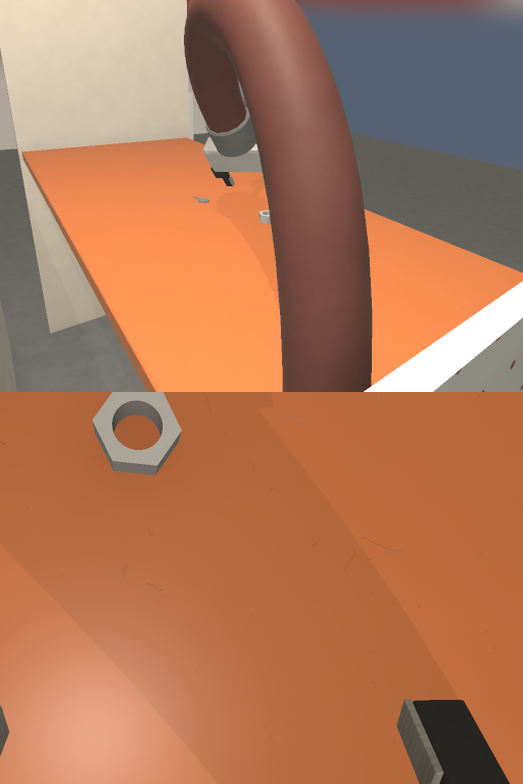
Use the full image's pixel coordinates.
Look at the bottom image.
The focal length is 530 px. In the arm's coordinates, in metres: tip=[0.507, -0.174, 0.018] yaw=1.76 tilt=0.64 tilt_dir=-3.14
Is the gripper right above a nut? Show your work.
Nut: at (140, 407)
Where the gripper would land if lowered straight down: (169, 664)
Error right in the picture: about -0.013 m
Error up in the picture: about 0.111 m
Picture right, in the arm's axes = (cos(yaw), sin(yaw)) = (cos(1.76), sin(1.76)) = (-0.188, 0.982)
Picture up, in the arm's axes = (-sin(yaw), cos(yaw)) = (-0.982, -0.188)
Move = error right * picture right + error up * picture up = -0.013 * (-0.188, 0.982) + 0.111 * (-0.982, -0.188) = (-0.107, -0.034) m
Goal = tip + move = (0.507, -0.174) + (-0.107, -0.034) = (0.400, -0.208) m
Length of the move = sqrt((-0.107)^2 + (-0.034)^2) = 0.112 m
Lined up (within 0.02 m)? 0.112 >= 0.02, so no
